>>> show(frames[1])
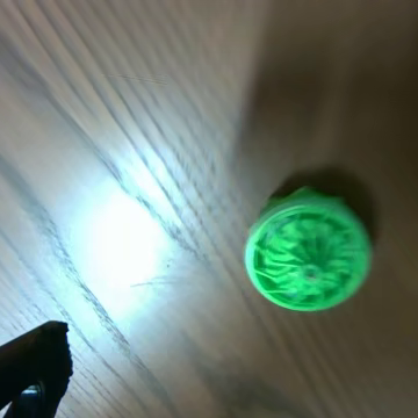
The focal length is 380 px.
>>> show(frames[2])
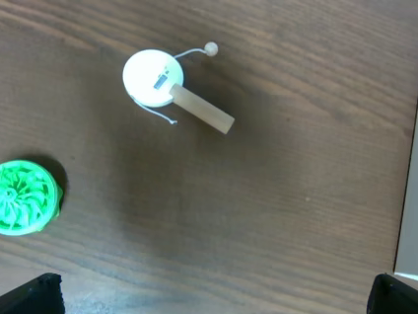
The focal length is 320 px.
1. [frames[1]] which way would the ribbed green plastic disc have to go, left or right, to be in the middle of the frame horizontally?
Left.
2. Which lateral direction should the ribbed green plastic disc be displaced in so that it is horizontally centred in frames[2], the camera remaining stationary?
Right.
